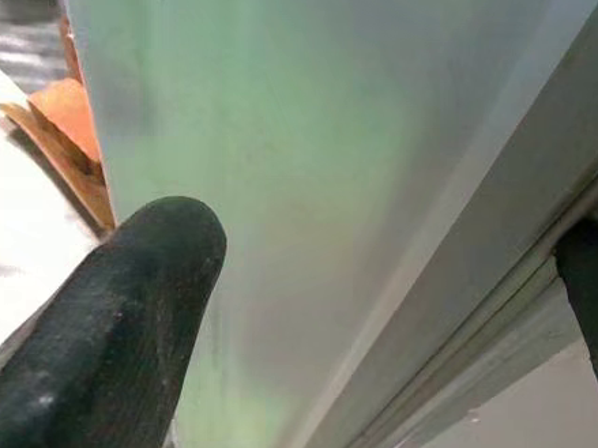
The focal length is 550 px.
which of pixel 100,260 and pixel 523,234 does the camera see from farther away pixel 523,234
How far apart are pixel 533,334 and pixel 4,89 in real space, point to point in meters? 1.164
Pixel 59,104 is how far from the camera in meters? 0.996
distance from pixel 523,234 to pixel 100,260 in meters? 0.071
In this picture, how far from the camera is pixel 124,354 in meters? 0.064
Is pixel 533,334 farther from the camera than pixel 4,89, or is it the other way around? pixel 4,89
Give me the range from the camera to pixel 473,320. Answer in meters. 0.119
